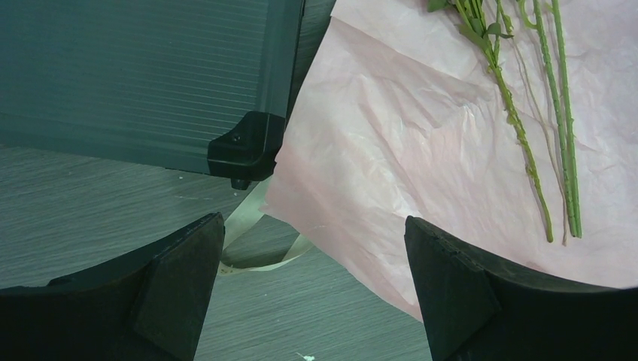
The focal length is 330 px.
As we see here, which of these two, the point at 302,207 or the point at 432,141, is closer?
the point at 302,207

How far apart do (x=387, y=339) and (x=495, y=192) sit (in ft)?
0.639

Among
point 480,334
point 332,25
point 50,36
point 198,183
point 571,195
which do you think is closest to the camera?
point 480,334

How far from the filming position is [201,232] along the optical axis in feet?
0.395

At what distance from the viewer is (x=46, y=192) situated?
314 mm

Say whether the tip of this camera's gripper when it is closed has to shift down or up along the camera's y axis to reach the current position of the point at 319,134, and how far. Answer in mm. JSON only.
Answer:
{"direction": "up", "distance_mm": 56}

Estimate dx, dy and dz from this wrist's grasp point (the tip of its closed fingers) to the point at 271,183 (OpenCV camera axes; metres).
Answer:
(-0.028, -0.017, 0.069)

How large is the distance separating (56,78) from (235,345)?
282mm

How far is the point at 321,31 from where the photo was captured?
329mm

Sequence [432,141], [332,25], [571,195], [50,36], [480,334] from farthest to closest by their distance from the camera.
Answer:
[571,195] > [432,141] > [332,25] > [50,36] > [480,334]

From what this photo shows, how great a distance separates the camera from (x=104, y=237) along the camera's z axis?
12.58 inches

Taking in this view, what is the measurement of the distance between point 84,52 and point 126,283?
0.715ft

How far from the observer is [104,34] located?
221 mm

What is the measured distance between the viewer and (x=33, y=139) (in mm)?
223

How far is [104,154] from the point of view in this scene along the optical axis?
0.231 metres

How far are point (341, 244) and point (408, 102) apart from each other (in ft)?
0.488

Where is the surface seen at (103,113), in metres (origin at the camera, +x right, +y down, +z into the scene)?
(-0.149, -0.047, 0.223)

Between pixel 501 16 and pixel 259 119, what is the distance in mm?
283

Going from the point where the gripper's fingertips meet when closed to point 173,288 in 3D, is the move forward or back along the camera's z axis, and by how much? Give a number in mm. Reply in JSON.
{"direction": "back", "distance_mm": 52}

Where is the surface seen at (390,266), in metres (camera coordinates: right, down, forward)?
(0.053, 0.063, 0.238)

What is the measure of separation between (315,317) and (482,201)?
21.2 cm

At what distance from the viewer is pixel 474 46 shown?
1.103 feet

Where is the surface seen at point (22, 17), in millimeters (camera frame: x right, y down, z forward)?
(-199, -110, 217)

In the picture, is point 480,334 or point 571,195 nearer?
point 480,334

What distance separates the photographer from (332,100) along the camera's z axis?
0.861ft

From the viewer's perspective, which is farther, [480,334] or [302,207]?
[302,207]

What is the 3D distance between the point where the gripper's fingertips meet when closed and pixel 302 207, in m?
0.082
